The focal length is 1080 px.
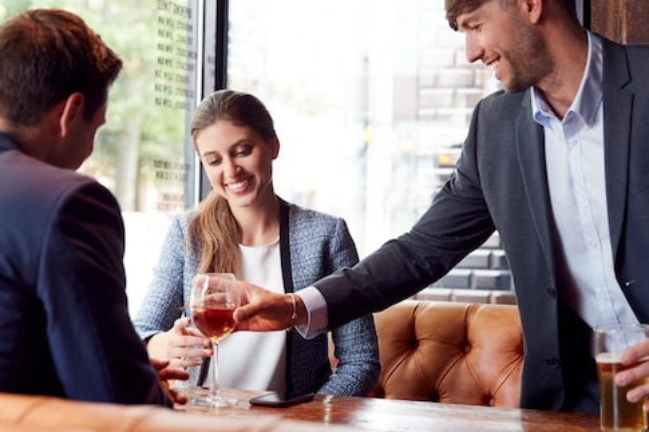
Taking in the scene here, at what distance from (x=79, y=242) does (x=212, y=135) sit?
61.3 inches

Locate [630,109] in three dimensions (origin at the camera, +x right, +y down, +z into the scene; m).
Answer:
(0.64, -0.22, 2.25)

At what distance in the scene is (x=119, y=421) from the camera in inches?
38.1

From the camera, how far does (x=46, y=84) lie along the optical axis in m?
1.62

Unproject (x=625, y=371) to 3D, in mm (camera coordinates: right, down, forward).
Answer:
(485, 250, 1740)

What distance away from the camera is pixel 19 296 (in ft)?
4.58

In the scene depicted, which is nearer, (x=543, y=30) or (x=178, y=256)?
(x=543, y=30)

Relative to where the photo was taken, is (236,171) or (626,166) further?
(236,171)

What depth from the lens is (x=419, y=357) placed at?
3.14 metres

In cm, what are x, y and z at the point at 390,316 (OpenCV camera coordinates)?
(20, 30, 321)

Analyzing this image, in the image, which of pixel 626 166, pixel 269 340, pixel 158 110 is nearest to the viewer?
pixel 626 166

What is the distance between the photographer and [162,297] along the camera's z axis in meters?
2.88

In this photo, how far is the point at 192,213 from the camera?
2.99 meters

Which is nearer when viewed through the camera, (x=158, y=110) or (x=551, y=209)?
(x=551, y=209)

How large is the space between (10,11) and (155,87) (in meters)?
0.74

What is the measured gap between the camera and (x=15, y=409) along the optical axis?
1010 millimetres

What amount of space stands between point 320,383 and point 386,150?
5.28 ft

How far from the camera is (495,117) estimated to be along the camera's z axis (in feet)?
8.23

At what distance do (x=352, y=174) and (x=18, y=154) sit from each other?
2833 millimetres

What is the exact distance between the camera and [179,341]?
7.65ft

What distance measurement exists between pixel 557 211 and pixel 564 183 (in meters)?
0.06

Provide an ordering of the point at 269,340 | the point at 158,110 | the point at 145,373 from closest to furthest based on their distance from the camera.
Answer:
the point at 145,373, the point at 269,340, the point at 158,110

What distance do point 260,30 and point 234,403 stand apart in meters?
2.46
